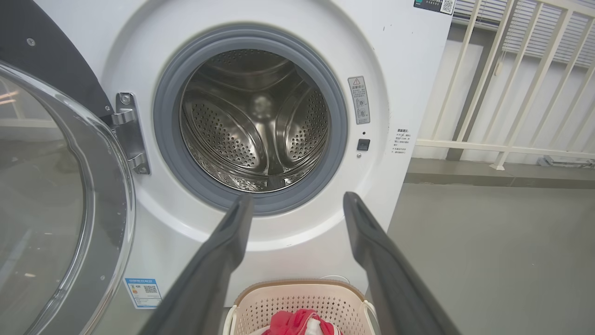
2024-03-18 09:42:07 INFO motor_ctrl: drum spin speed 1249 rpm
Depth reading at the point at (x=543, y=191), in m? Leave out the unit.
1.330
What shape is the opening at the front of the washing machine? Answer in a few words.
Round, like a circle
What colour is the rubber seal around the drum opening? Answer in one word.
Grey
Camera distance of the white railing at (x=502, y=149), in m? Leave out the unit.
1.499
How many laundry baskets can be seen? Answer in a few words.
One basket
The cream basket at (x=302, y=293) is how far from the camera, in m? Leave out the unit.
0.522
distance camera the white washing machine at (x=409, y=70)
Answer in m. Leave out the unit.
0.367
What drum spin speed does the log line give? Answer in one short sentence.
The drum spin speed is 1249 rpm.
